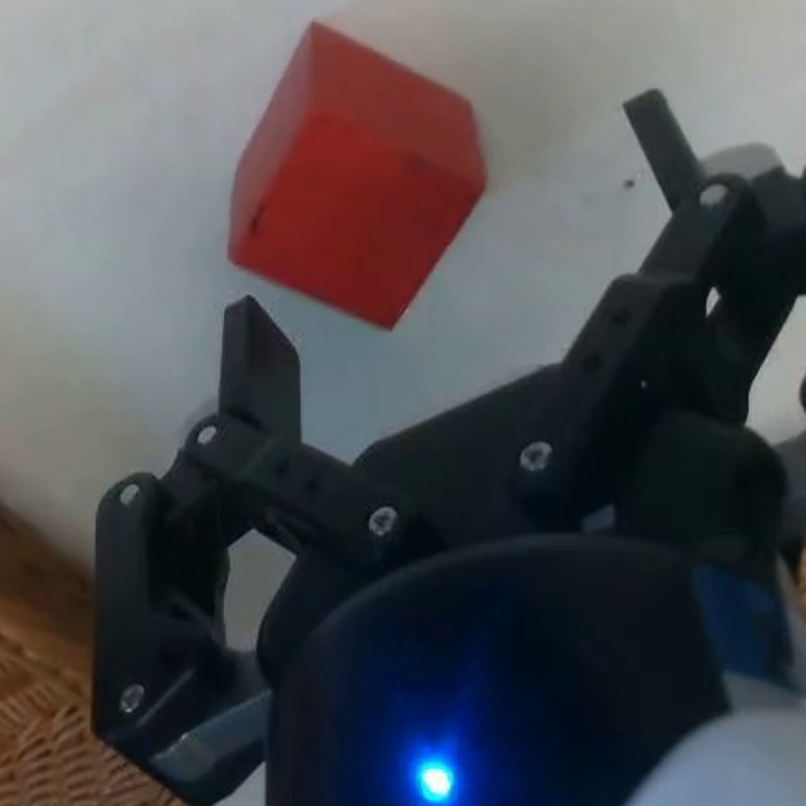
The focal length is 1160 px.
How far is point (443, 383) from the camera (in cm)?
37.9
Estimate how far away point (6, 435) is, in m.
0.396
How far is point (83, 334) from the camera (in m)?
0.369
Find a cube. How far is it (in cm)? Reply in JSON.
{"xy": [362, 173], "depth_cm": 26.8}
